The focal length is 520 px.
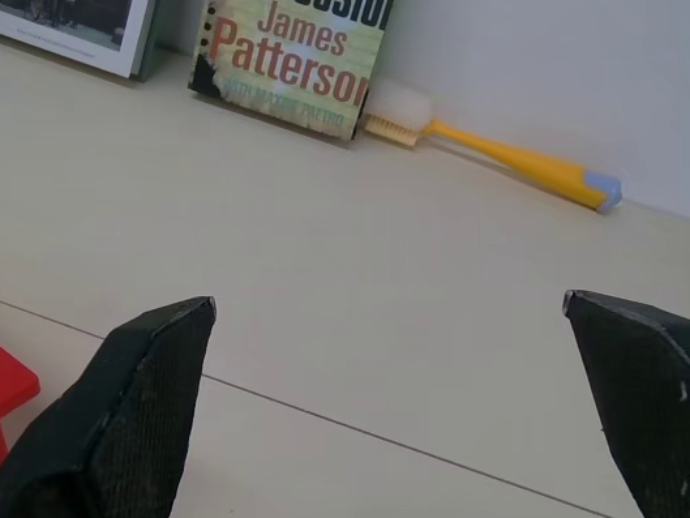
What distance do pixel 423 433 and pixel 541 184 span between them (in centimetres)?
39.8

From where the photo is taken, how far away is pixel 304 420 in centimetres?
25.4

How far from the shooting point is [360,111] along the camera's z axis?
1.736ft

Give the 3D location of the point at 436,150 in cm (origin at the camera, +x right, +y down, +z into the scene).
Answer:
(10.2, -12.1, 57.8)

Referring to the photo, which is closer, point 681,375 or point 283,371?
point 681,375

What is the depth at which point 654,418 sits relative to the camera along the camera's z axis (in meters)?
0.075

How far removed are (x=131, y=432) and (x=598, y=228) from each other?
0.551 m

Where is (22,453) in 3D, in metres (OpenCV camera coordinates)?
(-0.036, 0.022, 0.057)

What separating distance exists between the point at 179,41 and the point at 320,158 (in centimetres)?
26.0

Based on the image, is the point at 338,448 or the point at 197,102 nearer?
the point at 338,448

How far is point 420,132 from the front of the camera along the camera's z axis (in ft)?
1.905

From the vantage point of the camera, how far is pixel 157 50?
0.590 meters

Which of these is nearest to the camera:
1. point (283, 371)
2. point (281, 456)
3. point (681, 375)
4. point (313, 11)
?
point (681, 375)

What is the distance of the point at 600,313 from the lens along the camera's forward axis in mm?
91

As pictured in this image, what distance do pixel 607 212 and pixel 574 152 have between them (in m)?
0.082

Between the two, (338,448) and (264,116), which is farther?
(264,116)

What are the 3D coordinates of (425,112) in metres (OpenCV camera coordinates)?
(0.090, -0.162, 0.574)

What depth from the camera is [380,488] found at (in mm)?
236

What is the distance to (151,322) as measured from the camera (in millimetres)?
80

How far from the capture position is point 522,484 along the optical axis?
0.256 metres

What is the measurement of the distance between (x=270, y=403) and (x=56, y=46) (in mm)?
440

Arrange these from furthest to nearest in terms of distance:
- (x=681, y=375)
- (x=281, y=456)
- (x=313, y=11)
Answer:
1. (x=313, y=11)
2. (x=281, y=456)
3. (x=681, y=375)
